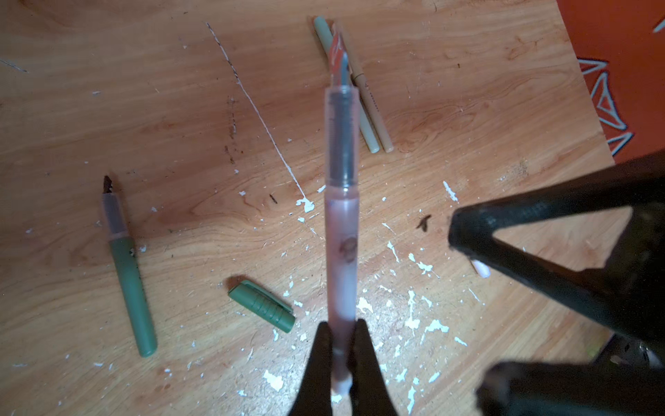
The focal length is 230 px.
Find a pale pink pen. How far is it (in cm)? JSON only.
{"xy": [343, 104], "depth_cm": 6.7}
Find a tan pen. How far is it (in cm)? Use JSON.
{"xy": [358, 78], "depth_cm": 24.3}
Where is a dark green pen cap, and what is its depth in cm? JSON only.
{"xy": [248, 293], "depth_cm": 18.5}
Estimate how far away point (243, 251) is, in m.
0.197
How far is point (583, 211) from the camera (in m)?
0.079
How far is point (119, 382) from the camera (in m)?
0.162
